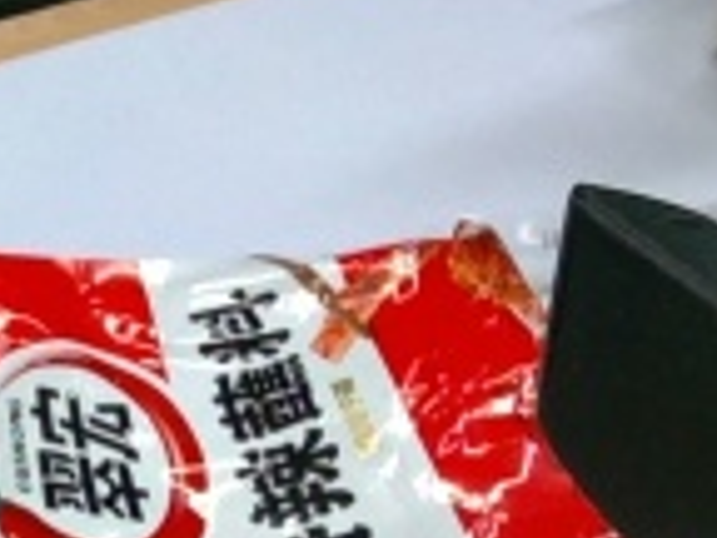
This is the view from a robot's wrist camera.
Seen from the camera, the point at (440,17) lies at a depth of 0.518 m.
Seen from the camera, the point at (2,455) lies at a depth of 0.260 m.
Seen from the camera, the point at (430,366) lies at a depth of 0.300 m.
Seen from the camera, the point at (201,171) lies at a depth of 0.399 m.
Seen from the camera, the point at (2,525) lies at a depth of 0.245 m.
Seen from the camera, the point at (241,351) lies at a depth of 0.311 m.
